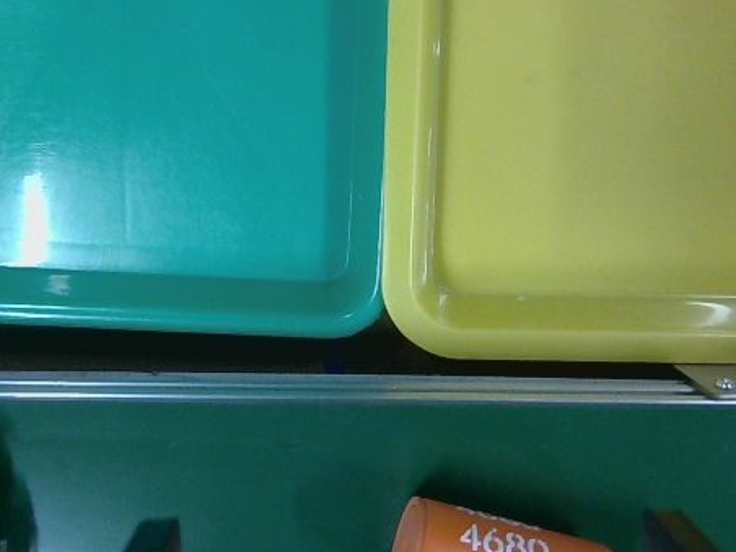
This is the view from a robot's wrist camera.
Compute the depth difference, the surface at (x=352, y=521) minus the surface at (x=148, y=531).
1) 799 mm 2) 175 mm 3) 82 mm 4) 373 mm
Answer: 2
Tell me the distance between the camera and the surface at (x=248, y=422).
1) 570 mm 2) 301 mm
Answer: 2
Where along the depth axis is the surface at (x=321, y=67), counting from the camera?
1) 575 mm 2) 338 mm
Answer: 2
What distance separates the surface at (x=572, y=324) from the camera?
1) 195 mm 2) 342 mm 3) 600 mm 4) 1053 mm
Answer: 2
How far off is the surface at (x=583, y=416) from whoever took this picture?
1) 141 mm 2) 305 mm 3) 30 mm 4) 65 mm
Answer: 2
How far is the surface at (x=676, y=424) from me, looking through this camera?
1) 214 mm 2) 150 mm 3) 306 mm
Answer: 3
